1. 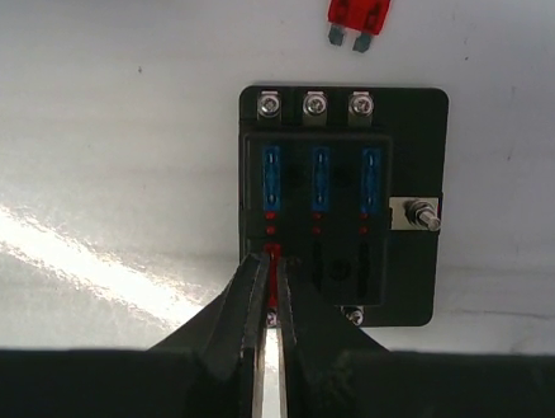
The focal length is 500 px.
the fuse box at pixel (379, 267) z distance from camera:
0.160 m
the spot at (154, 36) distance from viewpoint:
0.163 m
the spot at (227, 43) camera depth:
0.164 m
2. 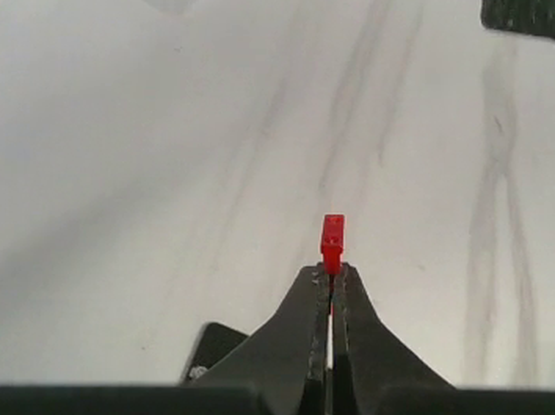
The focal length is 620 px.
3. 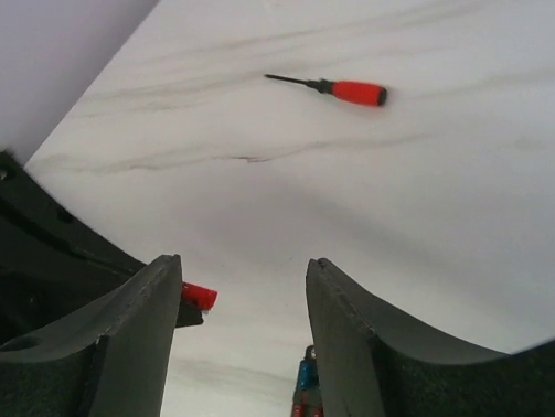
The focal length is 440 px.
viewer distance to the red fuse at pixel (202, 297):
0.208 m
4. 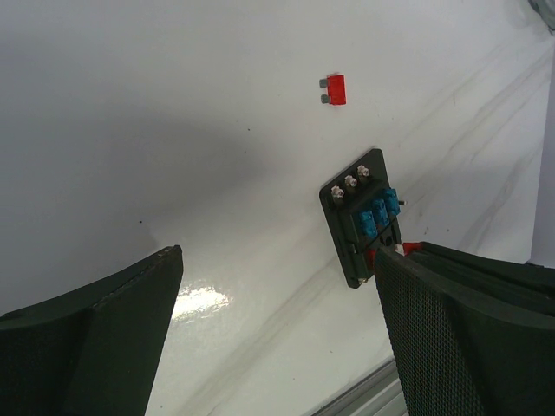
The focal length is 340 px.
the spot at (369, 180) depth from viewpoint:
0.243 m
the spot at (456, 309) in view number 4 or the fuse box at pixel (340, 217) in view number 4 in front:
The spot at (456, 309) in view number 4
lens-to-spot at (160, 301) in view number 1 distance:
0.182 m
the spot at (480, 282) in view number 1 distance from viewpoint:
0.186 m
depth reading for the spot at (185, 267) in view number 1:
0.179 m
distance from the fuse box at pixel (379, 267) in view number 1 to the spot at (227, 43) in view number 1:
0.088 m
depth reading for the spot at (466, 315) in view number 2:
0.384 m
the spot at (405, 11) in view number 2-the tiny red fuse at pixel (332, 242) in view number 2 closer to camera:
The tiny red fuse at pixel (332, 242) in view number 2
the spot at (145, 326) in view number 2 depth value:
0.320 m
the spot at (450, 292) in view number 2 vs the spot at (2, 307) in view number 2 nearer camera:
The spot at (2, 307) in view number 2
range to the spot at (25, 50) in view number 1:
0.162 m
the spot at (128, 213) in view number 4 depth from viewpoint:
0.147 m
